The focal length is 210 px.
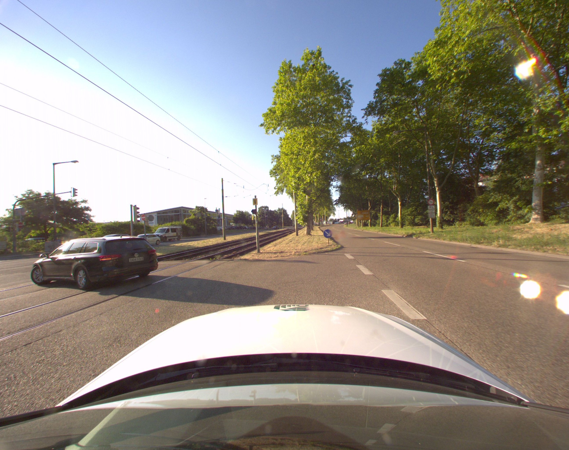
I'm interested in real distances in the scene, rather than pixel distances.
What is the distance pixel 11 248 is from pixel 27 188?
8.18 meters

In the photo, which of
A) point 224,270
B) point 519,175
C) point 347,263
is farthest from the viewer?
point 519,175

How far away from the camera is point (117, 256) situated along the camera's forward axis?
19.3 feet

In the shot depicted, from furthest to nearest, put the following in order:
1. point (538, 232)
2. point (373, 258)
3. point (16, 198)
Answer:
point (16, 198) > point (538, 232) > point (373, 258)

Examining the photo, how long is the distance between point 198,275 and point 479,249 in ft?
42.9

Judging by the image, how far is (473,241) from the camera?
41.7ft

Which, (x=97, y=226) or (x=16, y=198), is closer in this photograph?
(x=16, y=198)

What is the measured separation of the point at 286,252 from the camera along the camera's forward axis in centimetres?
1137

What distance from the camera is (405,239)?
1759cm

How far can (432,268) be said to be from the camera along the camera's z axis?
22.0ft

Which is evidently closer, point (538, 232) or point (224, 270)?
point (224, 270)

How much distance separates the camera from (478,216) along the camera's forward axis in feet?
89.0

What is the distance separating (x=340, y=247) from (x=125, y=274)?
1110 cm

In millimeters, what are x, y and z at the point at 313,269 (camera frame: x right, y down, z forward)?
(852, 1518, 7170)

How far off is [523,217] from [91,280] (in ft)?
108

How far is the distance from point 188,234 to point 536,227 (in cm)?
5712

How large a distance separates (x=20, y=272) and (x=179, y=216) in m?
70.1

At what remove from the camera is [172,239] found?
41168 millimetres

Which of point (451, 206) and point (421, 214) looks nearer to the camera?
point (451, 206)

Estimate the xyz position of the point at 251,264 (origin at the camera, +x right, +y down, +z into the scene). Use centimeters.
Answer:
(-153, 163, 869)

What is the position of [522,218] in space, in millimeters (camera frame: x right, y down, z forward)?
(23394, -504, 21251)

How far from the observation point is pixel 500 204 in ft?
73.8

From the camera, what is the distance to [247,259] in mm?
10159
